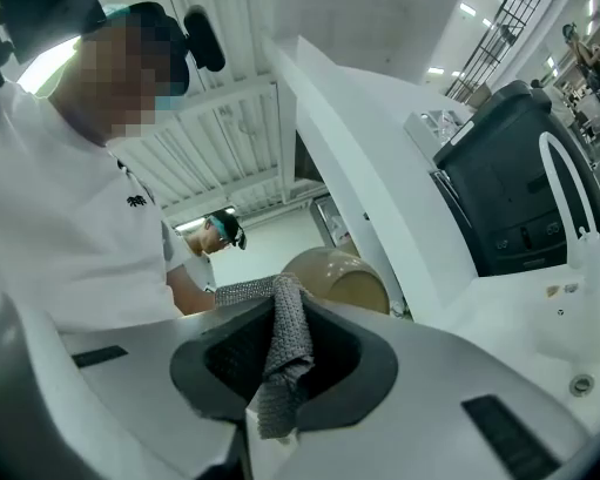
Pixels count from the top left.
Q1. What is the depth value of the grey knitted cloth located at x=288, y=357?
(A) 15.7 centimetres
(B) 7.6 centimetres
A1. B

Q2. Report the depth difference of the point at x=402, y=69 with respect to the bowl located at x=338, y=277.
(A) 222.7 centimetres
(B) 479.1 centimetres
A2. A

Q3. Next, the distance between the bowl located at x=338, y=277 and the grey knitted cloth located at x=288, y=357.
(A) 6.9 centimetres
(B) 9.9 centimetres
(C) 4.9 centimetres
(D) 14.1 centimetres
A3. A

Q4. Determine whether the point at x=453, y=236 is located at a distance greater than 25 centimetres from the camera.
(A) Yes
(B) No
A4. A

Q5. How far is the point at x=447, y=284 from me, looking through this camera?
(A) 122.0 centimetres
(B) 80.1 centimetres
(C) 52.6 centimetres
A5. C

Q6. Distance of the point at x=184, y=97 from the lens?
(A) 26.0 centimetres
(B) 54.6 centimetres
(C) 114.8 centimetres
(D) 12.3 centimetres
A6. C

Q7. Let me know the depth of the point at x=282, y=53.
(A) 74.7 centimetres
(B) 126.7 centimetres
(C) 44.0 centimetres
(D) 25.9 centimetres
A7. A

